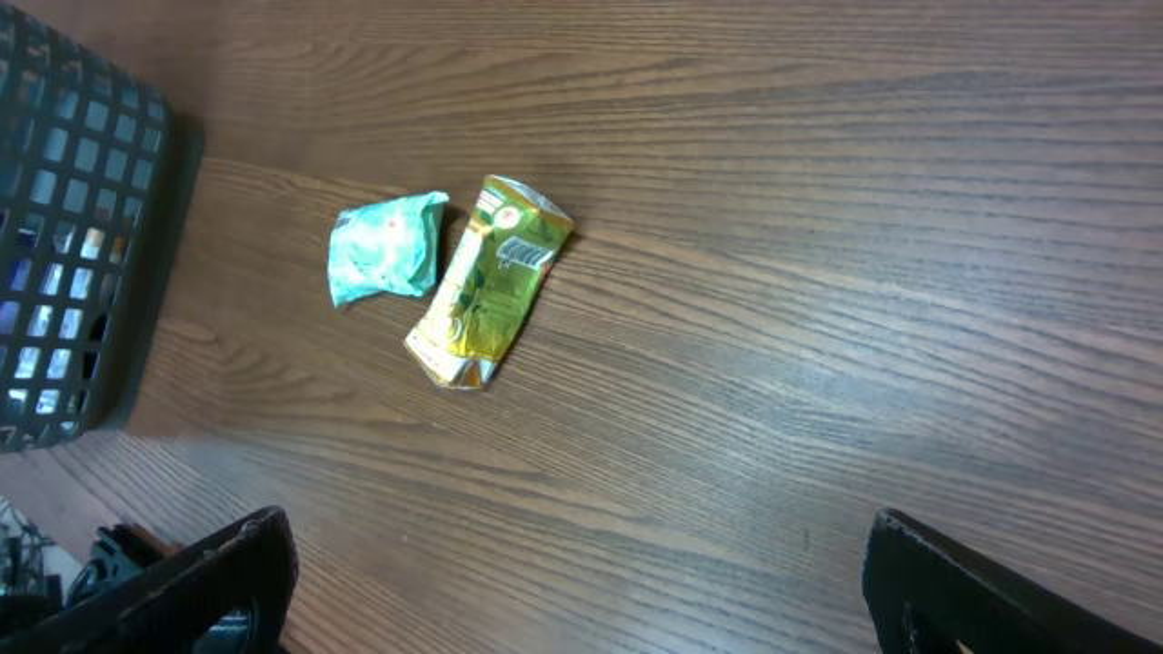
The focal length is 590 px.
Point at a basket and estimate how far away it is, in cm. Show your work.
Pixel: (99, 148)
Opposite edges: (100, 59), (100, 426)
Size in the image = 426 - 59 = 367 px
True size ≈ 34.3 cm
Distance = focal length * true size / size in the image = 590 * 34.3 / 367 = 55.1 cm
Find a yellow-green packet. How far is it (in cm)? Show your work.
Pixel: (458, 342)
Opposite edges: (439, 384), (535, 191)
Size in the image = sqrt((535 - 439)^2 + (384 - 191)^2) = 216 px
True size ≈ 13.5 cm
Distance = focal length * true size / size in the image = 590 * 13.5 / 216 = 36.9 cm
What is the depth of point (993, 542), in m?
0.278
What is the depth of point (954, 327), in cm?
29.7
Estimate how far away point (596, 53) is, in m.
0.413
